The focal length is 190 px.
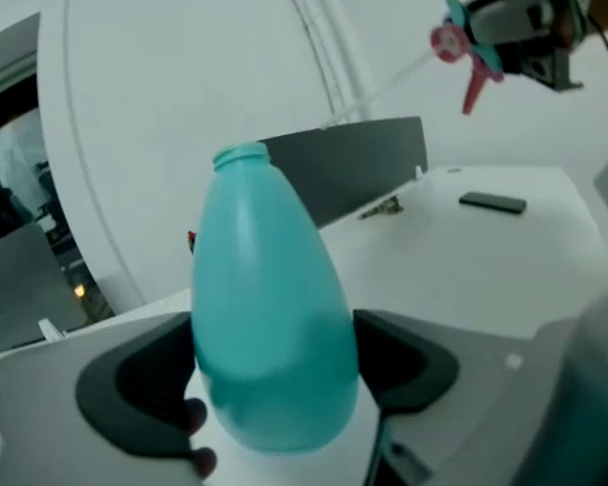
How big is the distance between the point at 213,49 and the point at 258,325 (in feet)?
2.59

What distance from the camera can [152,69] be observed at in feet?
1.06

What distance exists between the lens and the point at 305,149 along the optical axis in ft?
1.38

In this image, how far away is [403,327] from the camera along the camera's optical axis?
79 millimetres

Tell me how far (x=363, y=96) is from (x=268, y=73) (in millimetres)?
488

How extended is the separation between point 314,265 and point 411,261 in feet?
0.99

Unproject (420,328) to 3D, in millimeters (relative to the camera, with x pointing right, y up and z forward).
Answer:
(49, -36, 77)

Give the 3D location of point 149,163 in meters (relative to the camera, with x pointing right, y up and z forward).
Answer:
(-0.420, 0.211, 0.404)

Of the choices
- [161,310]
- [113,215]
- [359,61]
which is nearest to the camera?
[161,310]

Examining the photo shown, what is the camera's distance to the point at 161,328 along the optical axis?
0.07m

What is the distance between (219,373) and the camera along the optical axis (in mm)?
75

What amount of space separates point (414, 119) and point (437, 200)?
14.99 inches

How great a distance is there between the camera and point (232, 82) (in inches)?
19.09

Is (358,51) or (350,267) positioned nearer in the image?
(350,267)

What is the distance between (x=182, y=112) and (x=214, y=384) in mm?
642

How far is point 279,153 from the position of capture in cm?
38.7

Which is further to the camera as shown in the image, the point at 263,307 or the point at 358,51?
the point at 358,51

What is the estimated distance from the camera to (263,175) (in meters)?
0.09

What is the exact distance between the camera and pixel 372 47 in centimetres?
62.8

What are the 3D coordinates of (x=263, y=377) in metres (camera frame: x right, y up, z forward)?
(-0.014, -0.056, 0.072)

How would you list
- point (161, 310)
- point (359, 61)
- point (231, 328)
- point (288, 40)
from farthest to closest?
1. point (359, 61)
2. point (288, 40)
3. point (161, 310)
4. point (231, 328)

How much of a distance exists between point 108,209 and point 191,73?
48.4 centimetres

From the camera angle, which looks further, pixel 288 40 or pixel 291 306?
pixel 288 40
